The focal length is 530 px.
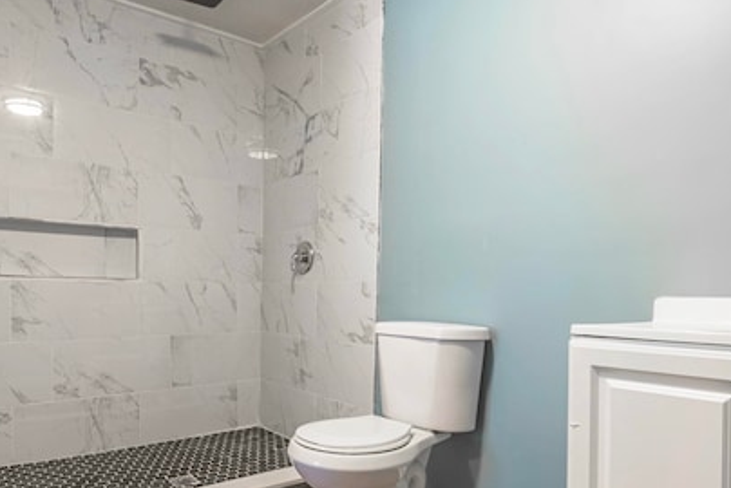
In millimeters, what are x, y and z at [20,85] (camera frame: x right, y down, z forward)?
(-1516, -692, 2263)

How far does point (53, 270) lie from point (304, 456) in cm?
159

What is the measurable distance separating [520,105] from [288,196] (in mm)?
1353

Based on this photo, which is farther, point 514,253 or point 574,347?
point 514,253

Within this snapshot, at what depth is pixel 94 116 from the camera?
8.05ft

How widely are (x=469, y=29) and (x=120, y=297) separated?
191 cm

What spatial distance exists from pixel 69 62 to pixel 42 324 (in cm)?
121

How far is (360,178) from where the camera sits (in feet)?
7.90

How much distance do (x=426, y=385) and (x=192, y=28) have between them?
2211mm

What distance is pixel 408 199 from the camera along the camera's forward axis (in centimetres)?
218

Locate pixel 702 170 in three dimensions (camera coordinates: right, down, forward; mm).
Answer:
(834, -174, 1457)

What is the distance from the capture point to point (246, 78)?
3015mm

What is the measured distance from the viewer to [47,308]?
2257mm

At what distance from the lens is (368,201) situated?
2365mm

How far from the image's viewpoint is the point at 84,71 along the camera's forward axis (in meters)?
2.44

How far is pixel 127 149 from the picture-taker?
255cm

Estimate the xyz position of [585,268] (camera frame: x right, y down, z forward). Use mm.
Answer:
(638, 80, 1644)

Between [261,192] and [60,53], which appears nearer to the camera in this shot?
[60,53]

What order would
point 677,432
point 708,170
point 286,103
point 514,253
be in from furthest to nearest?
point 286,103 > point 514,253 > point 708,170 > point 677,432

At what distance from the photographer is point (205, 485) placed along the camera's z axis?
6.39 feet

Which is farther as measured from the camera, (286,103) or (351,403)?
(286,103)

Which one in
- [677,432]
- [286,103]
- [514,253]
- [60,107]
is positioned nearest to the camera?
[677,432]

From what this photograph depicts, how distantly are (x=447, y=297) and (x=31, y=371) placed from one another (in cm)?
183
